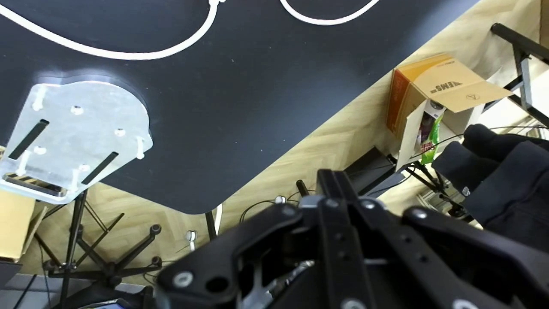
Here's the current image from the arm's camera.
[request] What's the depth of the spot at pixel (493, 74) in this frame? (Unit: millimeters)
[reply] Depth: 1872 mm.
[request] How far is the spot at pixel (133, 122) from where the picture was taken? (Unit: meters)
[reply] 0.517 m.
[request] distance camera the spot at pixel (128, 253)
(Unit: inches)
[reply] The camera is 79.5 in from the spot at pixel (128, 253).
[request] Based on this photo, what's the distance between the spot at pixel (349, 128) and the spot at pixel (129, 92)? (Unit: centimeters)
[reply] It comes to 147.9 cm.
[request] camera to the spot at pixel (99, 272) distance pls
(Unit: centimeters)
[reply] 184.0 cm from the camera.
